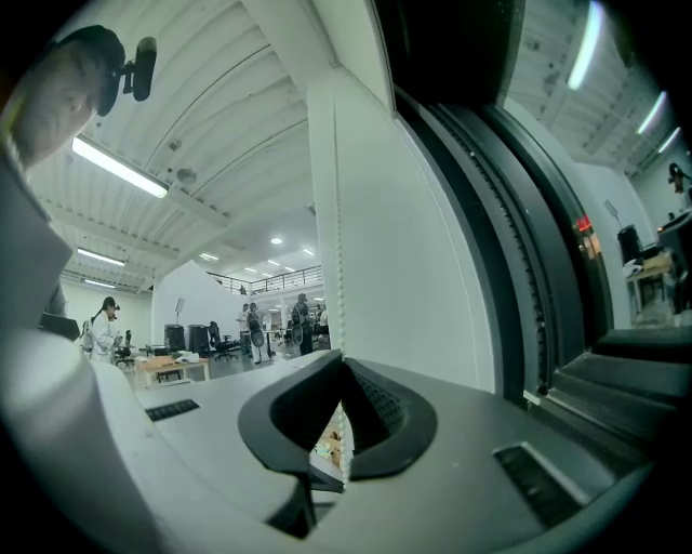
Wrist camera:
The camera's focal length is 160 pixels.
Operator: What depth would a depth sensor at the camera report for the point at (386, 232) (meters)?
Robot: 0.27 meters
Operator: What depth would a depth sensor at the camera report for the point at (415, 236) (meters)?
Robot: 0.25 meters
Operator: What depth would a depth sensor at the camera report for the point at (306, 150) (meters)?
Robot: 1.35 meters
